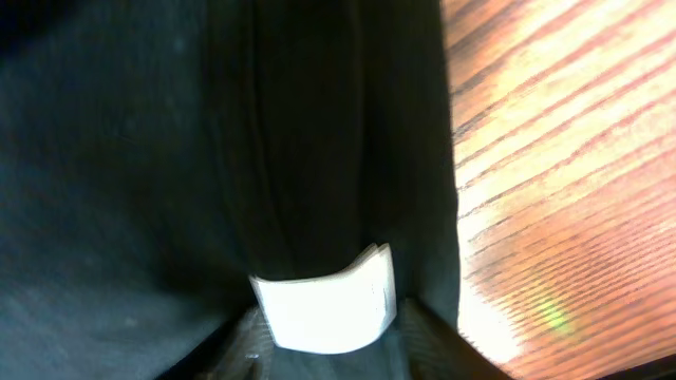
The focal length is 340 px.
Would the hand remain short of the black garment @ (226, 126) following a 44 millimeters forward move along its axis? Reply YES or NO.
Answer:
NO
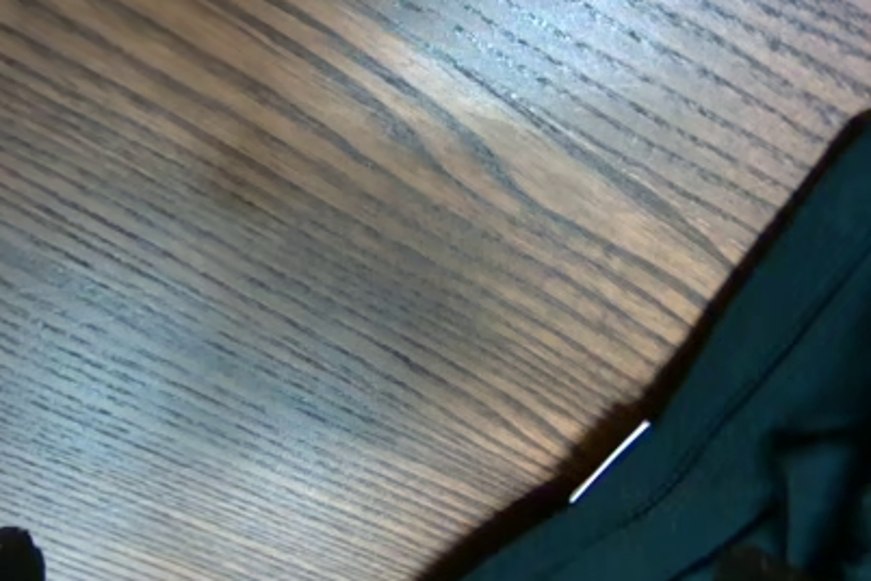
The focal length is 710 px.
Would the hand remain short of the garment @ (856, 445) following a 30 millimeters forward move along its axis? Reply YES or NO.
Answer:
YES
